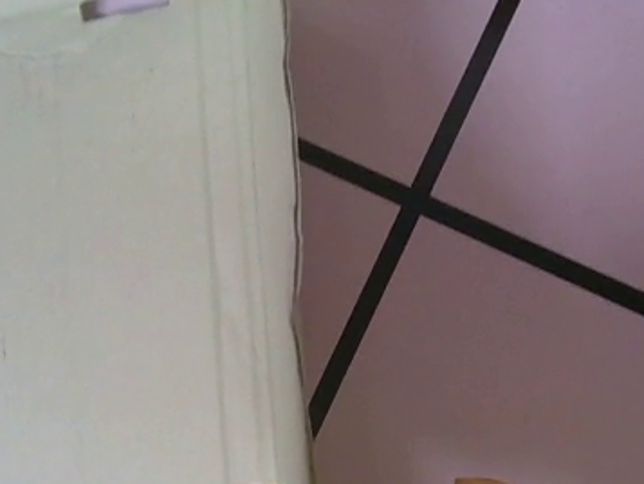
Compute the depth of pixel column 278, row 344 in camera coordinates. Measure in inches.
5.5in
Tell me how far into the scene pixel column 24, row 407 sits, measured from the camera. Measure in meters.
0.151m
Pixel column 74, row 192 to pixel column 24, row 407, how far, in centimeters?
4.6cm
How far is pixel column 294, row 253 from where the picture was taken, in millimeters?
139mm
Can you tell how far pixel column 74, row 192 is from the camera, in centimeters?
15.2cm
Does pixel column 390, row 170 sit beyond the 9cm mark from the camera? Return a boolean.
true
